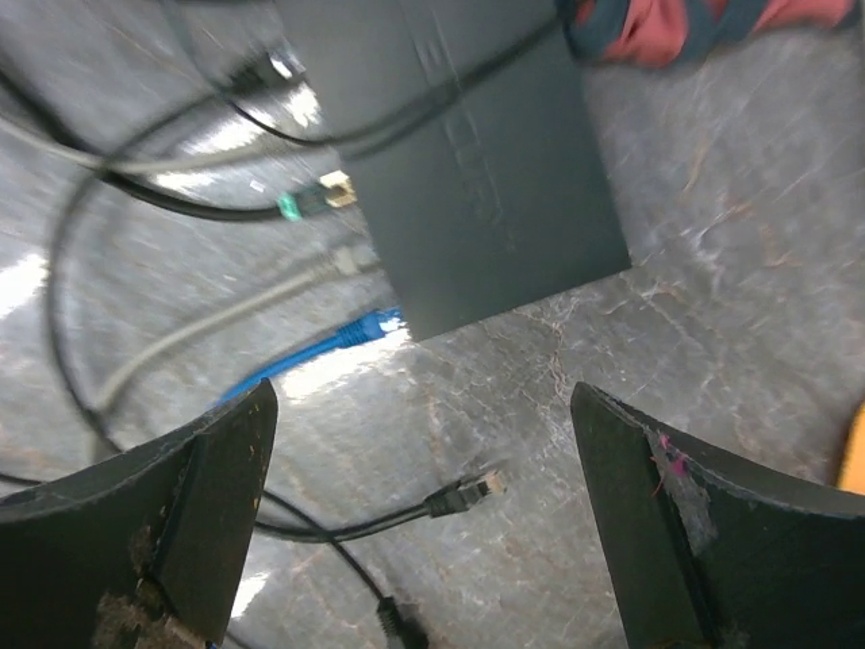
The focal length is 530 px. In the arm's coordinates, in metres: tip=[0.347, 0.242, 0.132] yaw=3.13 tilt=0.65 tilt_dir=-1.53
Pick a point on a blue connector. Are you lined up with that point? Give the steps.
Blue connector: at (371, 327)
Spot straight below the gripper: (432, 331)
Offset right in the image ≈ -0.028 m
Offset up in the image ≈ 0.000 m
Image right, in the arm's axes = (cos(yaw), sin(yaw)) = (cos(3.13), sin(3.13)) = (-1.000, 0.012)
Image up, in the arm's axes = (-sin(yaw), cos(yaw)) = (-0.012, -1.000)
Move = offset right × image right + offset up × image up = -0.028 × (-1.000, 0.012) + 0.000 × (-0.012, -1.000) = (0.028, 0.000) m
New position = tip + move = (0.347, 0.242) + (0.028, 0.000) = (0.375, 0.242) m
Distance to move = √(0.028² + 0.000²) = 0.028 m
Lined up (within 0.02 m)? 0.028 ≥ 0.02, so no
